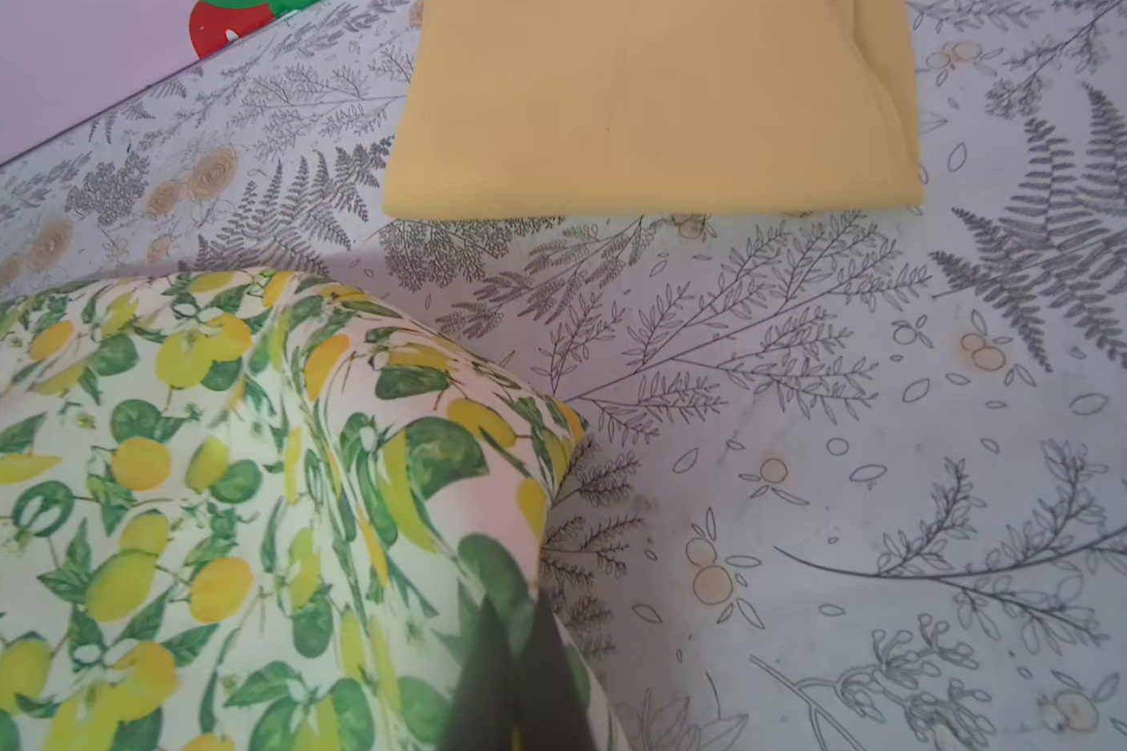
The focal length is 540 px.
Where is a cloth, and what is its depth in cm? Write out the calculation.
Position in the image: (669, 55)
Endpoints: (422, 33), (907, 24)
Span in pixels = √((907 - 422)² + (33 - 24)²) = 485 px
True span ≈ 22.9 cm
Depth = focal length × true span / span in pixels = 540 × 22.9 / 485 = 25.5 cm
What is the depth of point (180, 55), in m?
0.457
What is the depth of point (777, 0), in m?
0.244
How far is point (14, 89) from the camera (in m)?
0.455
